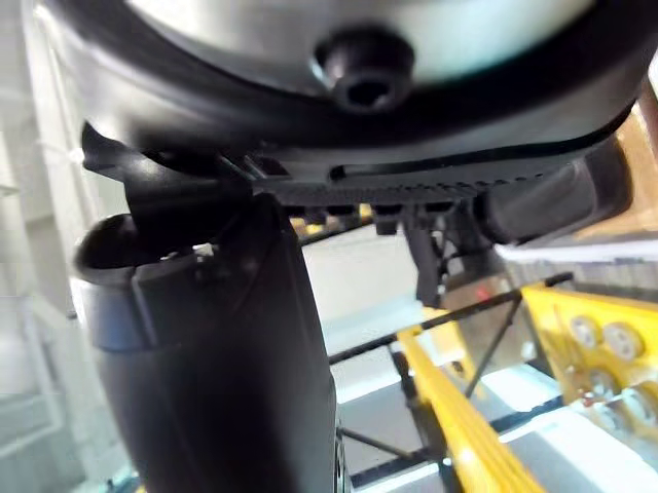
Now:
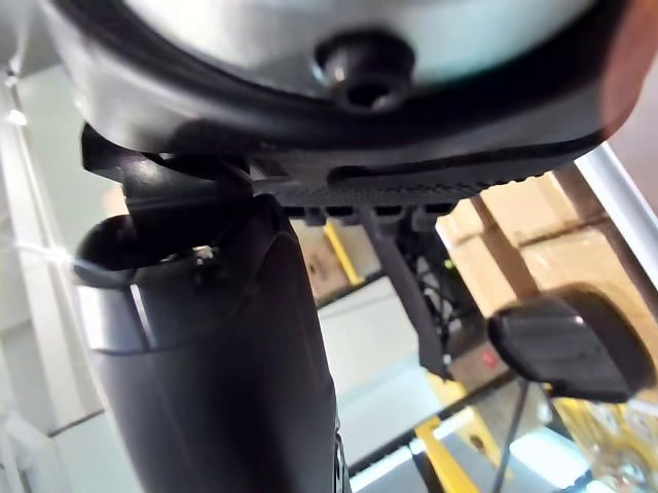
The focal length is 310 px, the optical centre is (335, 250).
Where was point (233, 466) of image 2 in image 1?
on the gripper
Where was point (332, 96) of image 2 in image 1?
on the gripper
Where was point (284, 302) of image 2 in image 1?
on the gripper
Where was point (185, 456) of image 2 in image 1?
on the gripper
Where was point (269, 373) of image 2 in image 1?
on the gripper
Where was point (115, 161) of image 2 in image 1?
on the gripper
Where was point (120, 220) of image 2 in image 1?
on the gripper
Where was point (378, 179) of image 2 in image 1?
on the gripper
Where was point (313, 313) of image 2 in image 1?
on the gripper
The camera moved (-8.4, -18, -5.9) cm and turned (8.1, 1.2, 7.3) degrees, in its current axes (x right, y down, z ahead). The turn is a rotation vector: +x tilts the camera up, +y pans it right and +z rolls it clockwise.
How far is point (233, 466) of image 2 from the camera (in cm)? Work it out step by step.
In image 1: it moves with the camera, so can't triangulate
Depth by eye ≈ 6.0 cm
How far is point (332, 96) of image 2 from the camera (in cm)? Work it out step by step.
In image 1: it moves with the camera, so can't triangulate
Depth by eye ≈ 4.9 cm
